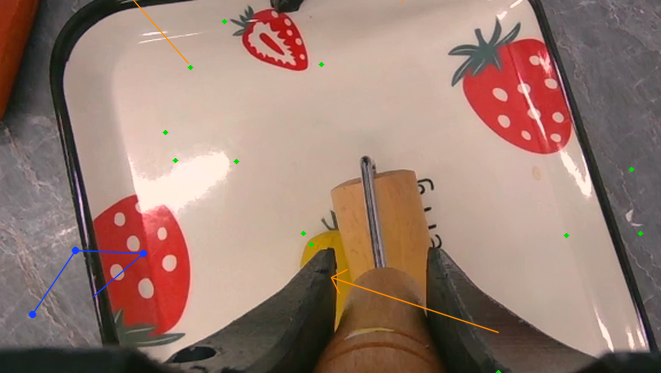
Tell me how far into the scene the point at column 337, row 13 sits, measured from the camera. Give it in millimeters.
284
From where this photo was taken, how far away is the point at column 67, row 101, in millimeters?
251
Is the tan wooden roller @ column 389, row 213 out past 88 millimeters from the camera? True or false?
true
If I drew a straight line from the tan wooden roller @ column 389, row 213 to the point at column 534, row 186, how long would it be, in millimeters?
114
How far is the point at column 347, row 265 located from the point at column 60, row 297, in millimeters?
136
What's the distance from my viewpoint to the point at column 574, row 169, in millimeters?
275
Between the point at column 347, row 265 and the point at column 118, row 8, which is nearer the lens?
point at column 347, row 265
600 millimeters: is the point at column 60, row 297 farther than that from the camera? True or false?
false
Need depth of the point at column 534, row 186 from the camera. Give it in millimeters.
276
